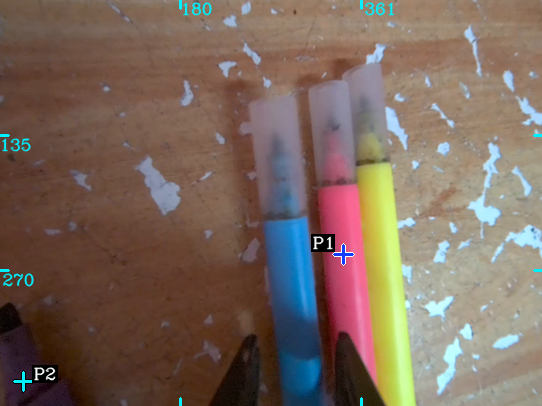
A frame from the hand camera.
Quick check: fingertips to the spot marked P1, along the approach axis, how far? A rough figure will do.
2 cm

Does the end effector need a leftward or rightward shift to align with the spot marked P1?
right

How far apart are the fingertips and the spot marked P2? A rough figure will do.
8 cm

